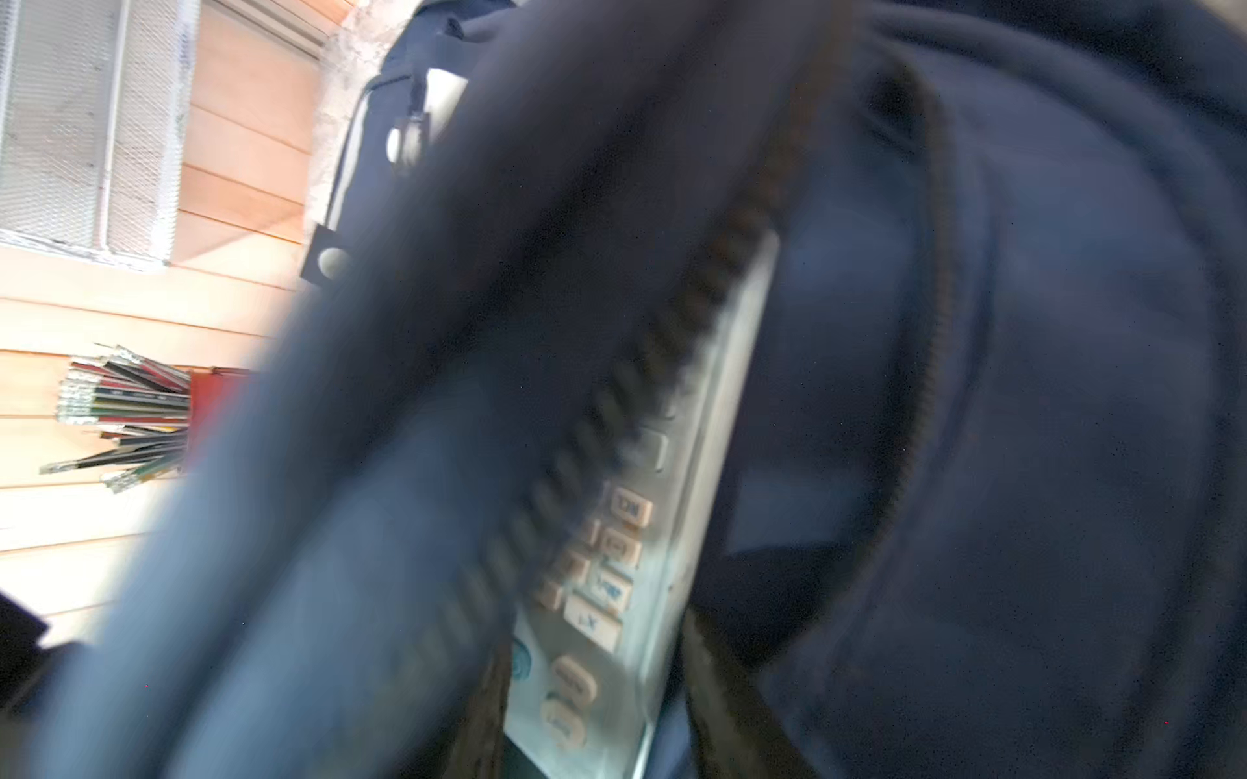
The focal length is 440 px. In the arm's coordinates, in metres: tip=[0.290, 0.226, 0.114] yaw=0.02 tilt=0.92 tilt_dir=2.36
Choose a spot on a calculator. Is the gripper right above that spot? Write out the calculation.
Calculator: pixel (647, 540)
Spot straight below the gripper: (589, 629)
Error right in the picture ≈ 0.015 m
Error up in the picture ≈ 0.019 m
Picture right, in the arm's axes = (cos(yaw), sin(yaw)) = (cos(0.02), sin(0.02)) = (1.000, 0.020)
Picture up, in the arm's axes = (-sin(yaw), cos(yaw)) = (-0.020, 1.000)
Move = error right * picture right + error up * picture up = 0.015 * (1.000, 0.020) + 0.019 * (-0.020, 1.000) = (0.015, 0.019) m
New position = tip + move = (0.290, 0.226) + (0.015, 0.019) = (0.305, 0.245) m
Distance to move = sqrt(0.015^2 + 0.019^2) = 0.024 m
Lined up (within 0.02 m)? 0.024 >= 0.02, so no
